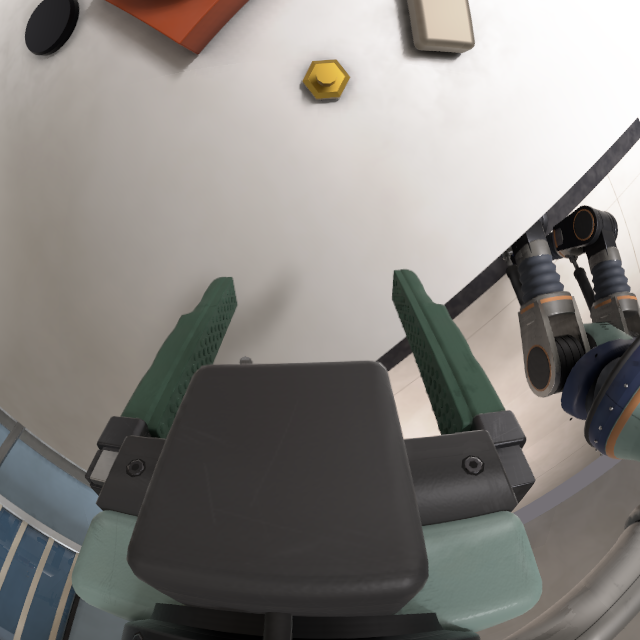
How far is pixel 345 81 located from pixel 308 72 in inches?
1.47

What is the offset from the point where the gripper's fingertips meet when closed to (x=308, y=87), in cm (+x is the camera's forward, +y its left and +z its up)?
(10.5, 0.8, 21.2)

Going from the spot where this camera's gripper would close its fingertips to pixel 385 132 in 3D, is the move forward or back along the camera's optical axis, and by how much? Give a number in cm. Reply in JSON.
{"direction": "forward", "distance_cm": 13.9}

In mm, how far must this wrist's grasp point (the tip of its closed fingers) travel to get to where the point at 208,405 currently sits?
128

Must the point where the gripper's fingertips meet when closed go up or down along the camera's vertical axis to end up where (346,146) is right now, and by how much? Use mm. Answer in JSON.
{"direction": "up", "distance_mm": 165}

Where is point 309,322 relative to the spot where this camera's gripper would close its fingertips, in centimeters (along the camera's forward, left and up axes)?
(26.1, 1.0, -2.0)

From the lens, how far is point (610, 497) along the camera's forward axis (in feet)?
6.835

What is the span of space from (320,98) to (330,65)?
41 millimetres

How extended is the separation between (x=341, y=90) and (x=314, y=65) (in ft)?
0.123

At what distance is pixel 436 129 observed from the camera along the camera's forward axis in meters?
0.302

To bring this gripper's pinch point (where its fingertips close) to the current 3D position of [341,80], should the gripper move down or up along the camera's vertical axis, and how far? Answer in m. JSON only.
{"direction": "up", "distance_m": 0.216}

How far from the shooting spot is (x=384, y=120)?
0.300 metres

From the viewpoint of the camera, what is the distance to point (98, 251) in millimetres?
371

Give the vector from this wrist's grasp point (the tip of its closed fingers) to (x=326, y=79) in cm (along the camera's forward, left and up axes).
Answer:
(8.1, -0.9, 20.3)

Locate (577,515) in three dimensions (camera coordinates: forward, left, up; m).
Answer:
(2.269, -2.644, -2.007)

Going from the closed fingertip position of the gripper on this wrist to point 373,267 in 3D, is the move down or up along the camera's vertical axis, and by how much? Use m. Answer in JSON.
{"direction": "up", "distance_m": 0.046}

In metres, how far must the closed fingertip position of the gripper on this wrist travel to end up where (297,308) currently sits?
0.251

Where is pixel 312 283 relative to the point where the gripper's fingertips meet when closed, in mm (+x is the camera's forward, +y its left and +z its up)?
(232, 6, 27)

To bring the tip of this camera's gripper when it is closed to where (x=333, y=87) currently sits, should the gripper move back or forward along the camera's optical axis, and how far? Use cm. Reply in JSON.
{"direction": "forward", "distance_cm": 10.1}

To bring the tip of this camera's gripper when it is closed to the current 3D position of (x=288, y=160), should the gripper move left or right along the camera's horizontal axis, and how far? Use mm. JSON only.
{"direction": "left", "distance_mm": 30}
